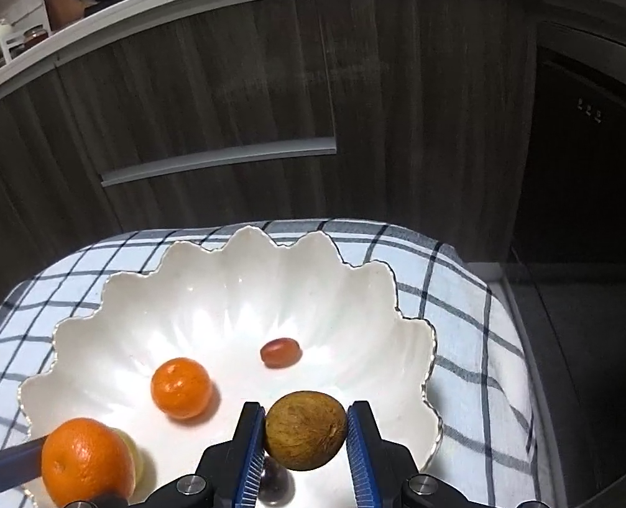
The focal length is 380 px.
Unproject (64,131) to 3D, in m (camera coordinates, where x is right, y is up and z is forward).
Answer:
(-0.608, 0.329, 0.776)

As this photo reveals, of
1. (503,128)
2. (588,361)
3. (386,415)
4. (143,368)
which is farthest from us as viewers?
(503,128)

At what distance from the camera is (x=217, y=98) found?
0.731 m

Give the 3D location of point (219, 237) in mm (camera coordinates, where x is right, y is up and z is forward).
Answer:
(-105, 20, 427)

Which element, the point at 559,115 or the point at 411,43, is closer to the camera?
the point at 559,115

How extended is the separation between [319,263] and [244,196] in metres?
0.624

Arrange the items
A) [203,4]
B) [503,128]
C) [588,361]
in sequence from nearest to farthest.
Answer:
[588,361] → [203,4] → [503,128]

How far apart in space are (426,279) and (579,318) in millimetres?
389

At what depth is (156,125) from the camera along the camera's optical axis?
77.1 cm

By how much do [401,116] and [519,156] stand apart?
27.5 cm

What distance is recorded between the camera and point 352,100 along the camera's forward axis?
0.715 meters

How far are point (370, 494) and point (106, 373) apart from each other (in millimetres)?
271

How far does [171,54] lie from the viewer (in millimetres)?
670

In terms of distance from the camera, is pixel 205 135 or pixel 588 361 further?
pixel 205 135

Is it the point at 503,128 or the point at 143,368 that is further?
the point at 503,128

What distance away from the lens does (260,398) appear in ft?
0.836

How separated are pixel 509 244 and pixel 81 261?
908 millimetres

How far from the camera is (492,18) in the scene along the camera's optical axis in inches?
22.23

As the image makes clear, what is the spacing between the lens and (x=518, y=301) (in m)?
0.785

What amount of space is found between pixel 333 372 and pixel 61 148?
3.055 feet

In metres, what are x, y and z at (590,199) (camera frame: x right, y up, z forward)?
(0.414, 0.099, 0.463)

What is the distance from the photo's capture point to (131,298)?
0.979 ft

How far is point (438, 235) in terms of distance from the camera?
893 millimetres
